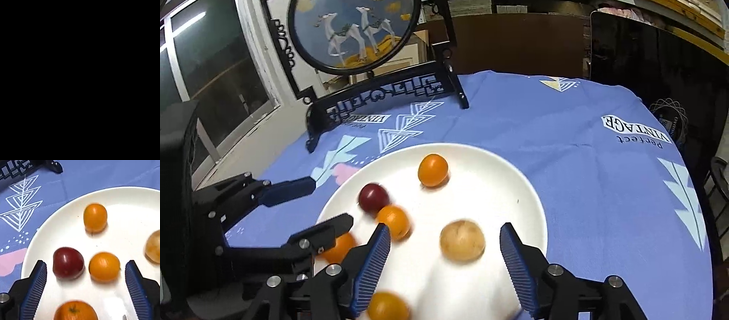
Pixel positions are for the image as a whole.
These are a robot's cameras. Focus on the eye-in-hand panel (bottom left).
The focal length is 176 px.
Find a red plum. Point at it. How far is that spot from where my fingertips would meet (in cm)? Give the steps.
Where the fingertips would meet: at (85, 266), depth ≈ 13.1 cm
Red plum: at (67, 263), depth ≈ 19.3 cm
Forward = object depth - fingertip depth = 19.3 - 13.1 = 6.2 cm
Right of the fingertips ≈ -2.0 cm
Down from the fingertips ≈ 1.3 cm
Total distance = sqrt(forward^2 + right^2 + down^2) = sqrt(6.2^2 + (-2.0)^2 + 1.3^2) = 6.6 cm
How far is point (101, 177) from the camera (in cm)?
36.9
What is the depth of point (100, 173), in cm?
38.2
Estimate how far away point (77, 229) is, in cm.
26.5
